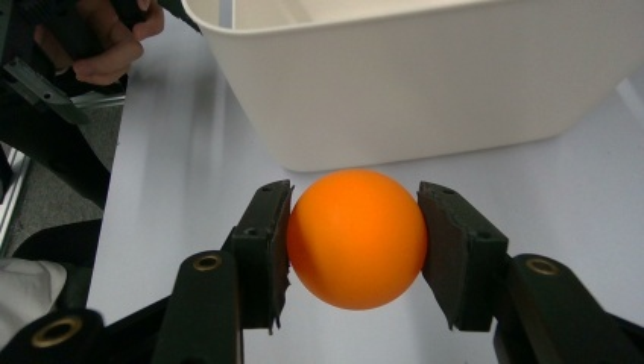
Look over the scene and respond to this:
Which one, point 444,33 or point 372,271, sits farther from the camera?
point 444,33

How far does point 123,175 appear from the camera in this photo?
289mm

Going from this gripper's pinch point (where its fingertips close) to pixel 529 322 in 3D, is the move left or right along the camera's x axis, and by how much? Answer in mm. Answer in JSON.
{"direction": "right", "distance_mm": 27}

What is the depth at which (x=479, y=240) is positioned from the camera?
6.9 centimetres

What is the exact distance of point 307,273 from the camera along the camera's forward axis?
3.35 inches

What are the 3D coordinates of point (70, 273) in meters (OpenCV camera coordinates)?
(-0.306, 0.112, 0.400)

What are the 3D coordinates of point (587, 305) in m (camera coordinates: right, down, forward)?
(0.045, 0.021, 0.055)

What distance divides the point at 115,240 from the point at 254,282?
9.52 inches

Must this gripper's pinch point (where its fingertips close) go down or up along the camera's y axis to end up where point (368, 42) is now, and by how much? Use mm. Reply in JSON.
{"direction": "up", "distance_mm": 67}

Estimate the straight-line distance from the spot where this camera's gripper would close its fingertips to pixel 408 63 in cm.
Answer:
8.5

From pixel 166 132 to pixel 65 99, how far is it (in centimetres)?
12.5

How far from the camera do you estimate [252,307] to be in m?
0.075

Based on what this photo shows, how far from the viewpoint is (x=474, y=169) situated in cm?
26.1

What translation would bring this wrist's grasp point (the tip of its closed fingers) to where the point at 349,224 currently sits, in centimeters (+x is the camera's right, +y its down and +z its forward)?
(-0.2, 0.4, -3.1)

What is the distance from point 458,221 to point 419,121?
143mm

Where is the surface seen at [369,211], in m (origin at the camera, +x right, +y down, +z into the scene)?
(0.012, 0.007, 0.082)

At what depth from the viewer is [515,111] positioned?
0.208 metres

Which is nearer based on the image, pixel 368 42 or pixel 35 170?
pixel 368 42

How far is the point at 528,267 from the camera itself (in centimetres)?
6.5

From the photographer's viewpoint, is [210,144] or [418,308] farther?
[210,144]

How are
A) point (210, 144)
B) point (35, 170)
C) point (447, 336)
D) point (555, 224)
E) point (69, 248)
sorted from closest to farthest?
1. point (447, 336)
2. point (555, 224)
3. point (210, 144)
4. point (69, 248)
5. point (35, 170)

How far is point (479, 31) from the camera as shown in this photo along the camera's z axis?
0.474ft

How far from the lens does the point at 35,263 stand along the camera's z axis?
1.323ft

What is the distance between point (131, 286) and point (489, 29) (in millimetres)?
279

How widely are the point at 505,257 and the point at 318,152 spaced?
0.561 feet

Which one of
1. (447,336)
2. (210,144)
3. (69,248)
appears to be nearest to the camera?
(447,336)

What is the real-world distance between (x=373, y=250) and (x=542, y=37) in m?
0.142
